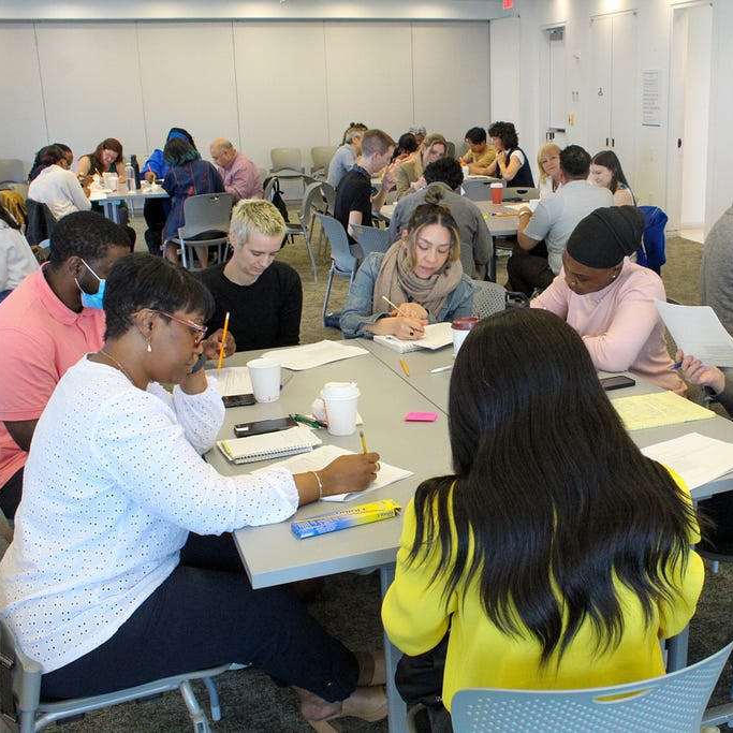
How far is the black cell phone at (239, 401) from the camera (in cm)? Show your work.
Opposite edges: (223, 402), (255, 399)
Real size across the view: about 9.6 cm
Apparent size = sqrt((255 - 223)^2 + (402 - 399)^2) = 32 px
Focal length: about 890 px
Depth = focal length * real size / apparent size = 890 * 9.6 / 32 = 267.0 cm
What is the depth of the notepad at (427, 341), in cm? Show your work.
Opposite edges: (374, 341), (451, 325)
Real size across the view: about 28.5 cm
Apparent size = sqrt((451 - 374)^2 + (341 - 325)^2) = 79 px
Depth = focal length * real size / apparent size = 890 * 28.5 / 79 = 321.1 cm
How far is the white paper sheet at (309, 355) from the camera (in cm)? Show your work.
Opposite edges: (261, 357), (368, 352)
Real size across the view: about 37.6 cm
Apparent size = sqrt((368 - 261)^2 + (357 - 352)^2) = 107 px
Depth = focal length * real size / apparent size = 890 * 37.6 / 107 = 312.7 cm
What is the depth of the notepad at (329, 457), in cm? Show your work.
Opposite edges: (265, 468), (412, 473)
Real size across the view: about 35.1 cm
Apparent size = sqrt((412 - 265)^2 + (473 - 468)^2) = 147 px
Depth = focal length * real size / apparent size = 890 * 35.1 / 147 = 212.5 cm
